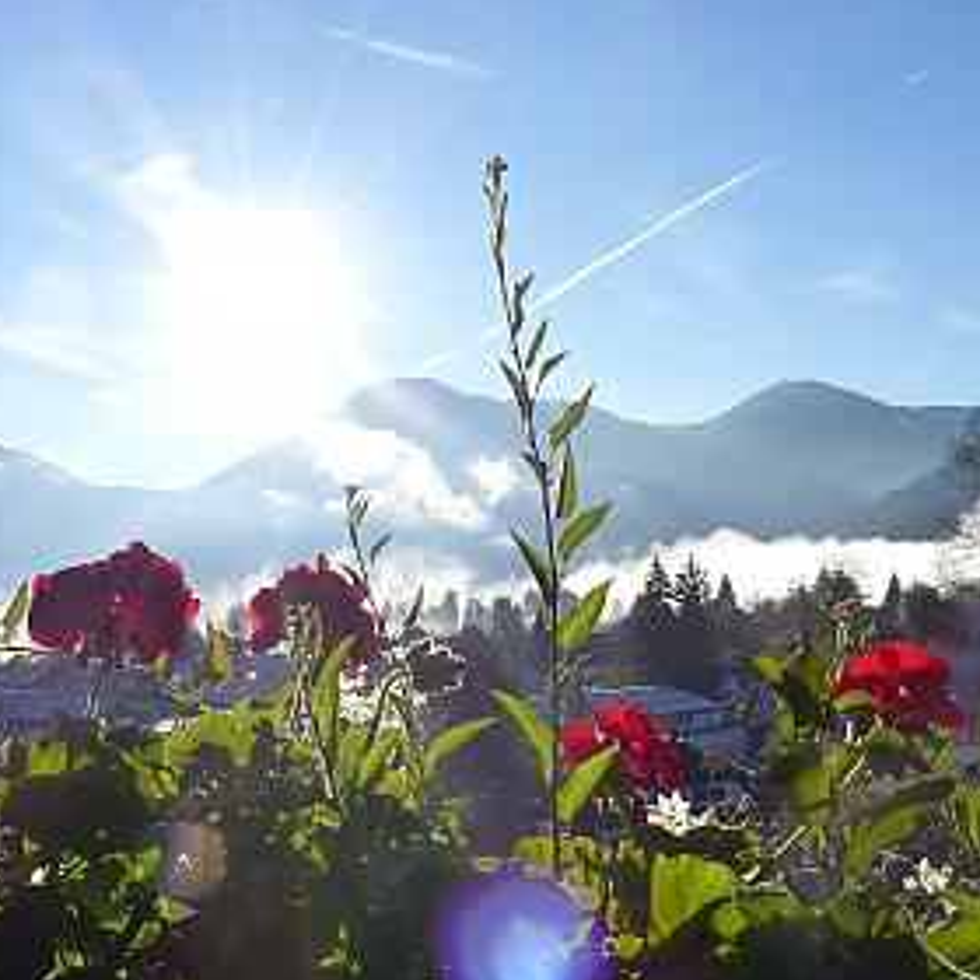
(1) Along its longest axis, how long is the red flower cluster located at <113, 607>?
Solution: 10.0 centimetres.
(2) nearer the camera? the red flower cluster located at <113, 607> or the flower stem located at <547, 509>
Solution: The flower stem.
